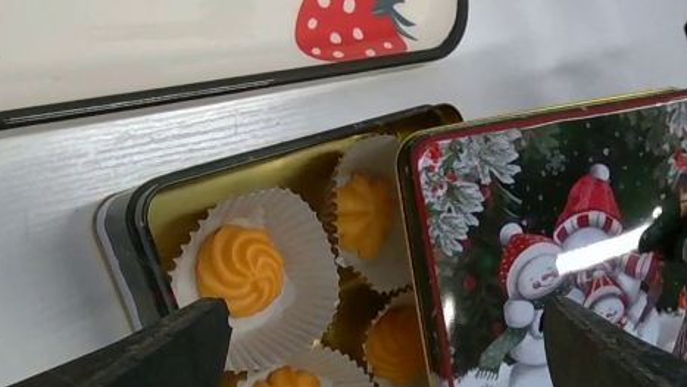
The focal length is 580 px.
Reading the picture as a north-up map, is the white paper cup at (x=290, y=324) further north than the lid at (x=528, y=206)?
Answer:
No
A cursor meant for the white paper cup at (x=290, y=324) was placed on the lid at (x=528, y=206) by mistake. Which direction, as seen in this photo, corrects it: right or left?
Answer:
Left
When packing items in order from the camera's right side to its left side, would the gripper be packed before the white paper cup at (x=290, y=324)?
Answer:
Yes
Does moving the lid at (x=528, y=206) to the image centre require decreasing its x-coordinate?
Answer:
Yes
